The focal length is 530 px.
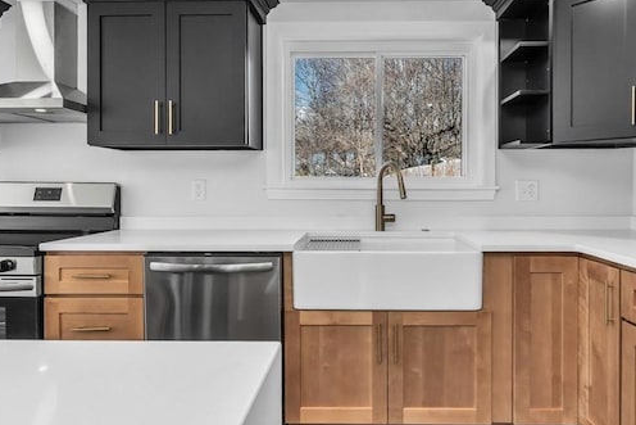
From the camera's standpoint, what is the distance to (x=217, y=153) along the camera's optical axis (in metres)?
2.92

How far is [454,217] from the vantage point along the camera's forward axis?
2.84 metres

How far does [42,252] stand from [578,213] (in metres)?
2.62

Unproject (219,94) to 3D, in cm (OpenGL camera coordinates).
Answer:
(-47, 57, -255)

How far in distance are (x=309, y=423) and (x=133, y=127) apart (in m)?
1.59

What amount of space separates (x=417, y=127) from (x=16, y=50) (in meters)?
2.18

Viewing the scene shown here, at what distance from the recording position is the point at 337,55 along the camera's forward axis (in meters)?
2.93

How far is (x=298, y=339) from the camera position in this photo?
2.24m

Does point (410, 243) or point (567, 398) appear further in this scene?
point (410, 243)

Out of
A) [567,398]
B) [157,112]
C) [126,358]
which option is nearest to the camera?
[126,358]

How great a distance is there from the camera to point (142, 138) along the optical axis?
8.51 ft

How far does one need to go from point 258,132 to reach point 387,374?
1367 mm

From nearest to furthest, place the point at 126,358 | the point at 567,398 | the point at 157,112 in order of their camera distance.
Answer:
the point at 126,358 < the point at 567,398 < the point at 157,112

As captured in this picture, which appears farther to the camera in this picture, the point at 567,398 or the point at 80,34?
the point at 80,34

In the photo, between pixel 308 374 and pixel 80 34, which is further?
pixel 80 34

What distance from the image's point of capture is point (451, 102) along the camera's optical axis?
2884 mm

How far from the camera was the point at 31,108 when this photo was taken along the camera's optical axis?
2523 mm

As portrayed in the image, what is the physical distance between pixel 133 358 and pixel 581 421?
1965mm

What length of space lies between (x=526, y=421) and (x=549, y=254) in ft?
2.32

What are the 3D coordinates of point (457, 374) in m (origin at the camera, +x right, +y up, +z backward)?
(0.58, -0.67, -2.18)

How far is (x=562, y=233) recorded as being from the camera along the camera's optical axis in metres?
2.56

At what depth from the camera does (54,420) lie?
611 millimetres

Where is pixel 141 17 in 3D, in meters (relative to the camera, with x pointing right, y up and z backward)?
(-0.84, 0.94, -2.56)
